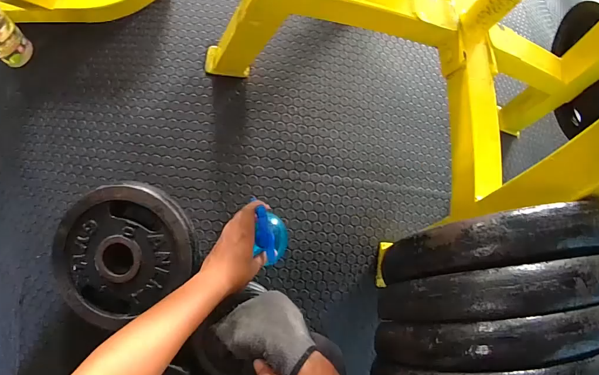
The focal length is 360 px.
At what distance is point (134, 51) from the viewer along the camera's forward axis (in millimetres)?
670

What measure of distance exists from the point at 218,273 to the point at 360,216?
14.31 inches

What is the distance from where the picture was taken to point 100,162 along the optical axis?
2.062ft

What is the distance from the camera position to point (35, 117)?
601mm

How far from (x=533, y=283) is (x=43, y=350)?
2.623ft

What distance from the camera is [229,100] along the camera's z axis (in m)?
0.707

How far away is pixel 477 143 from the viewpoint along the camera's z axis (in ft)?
1.584

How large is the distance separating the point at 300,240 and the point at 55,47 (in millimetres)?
678

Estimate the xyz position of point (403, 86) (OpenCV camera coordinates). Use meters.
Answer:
(0.255, -0.231, 0.813)

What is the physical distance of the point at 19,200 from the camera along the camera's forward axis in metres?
0.576

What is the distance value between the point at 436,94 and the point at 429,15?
379 millimetres

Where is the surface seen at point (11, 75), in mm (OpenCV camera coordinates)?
(-631, -259, 592)

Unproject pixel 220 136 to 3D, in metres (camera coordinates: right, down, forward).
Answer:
(-0.154, -0.101, 0.697)

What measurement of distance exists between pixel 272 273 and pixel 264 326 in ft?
1.030

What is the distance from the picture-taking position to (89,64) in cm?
64.0

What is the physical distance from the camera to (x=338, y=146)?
29.51 inches

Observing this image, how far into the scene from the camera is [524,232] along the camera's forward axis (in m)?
0.271
